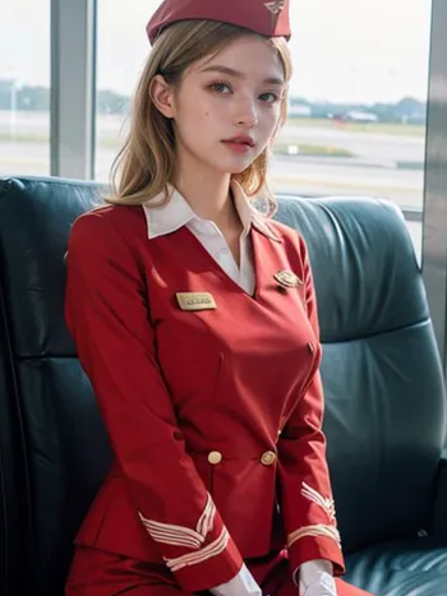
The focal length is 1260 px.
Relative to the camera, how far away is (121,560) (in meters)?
1.92

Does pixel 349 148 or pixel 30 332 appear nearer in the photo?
pixel 30 332

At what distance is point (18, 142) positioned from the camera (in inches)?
146

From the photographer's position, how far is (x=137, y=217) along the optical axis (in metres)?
2.03

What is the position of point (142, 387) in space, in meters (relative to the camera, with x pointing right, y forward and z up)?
(-0.12, 1.91, -0.13)

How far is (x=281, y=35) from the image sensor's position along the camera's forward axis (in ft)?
6.91

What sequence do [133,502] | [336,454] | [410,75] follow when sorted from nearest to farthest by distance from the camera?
[133,502], [336,454], [410,75]

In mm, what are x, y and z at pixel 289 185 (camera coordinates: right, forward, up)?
(174, 3356, 297)

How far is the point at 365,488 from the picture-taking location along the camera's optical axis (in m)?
2.60

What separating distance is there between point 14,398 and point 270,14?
0.76 meters

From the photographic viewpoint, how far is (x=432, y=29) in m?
2.95

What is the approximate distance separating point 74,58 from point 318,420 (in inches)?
62.4

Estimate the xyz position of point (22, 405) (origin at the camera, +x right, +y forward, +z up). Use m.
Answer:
(-0.33, 2.10, -0.18)

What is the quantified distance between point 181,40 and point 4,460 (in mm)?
744

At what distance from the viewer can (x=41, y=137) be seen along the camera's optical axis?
3610mm

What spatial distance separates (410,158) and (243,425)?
1.27m

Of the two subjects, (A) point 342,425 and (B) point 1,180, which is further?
(A) point 342,425

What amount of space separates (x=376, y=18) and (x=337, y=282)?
78 cm

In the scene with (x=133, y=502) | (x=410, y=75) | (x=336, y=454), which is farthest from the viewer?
(x=410, y=75)

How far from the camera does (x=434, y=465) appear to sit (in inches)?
108

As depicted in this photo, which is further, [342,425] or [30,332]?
[342,425]

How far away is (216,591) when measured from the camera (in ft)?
6.16

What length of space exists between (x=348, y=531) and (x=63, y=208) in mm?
898
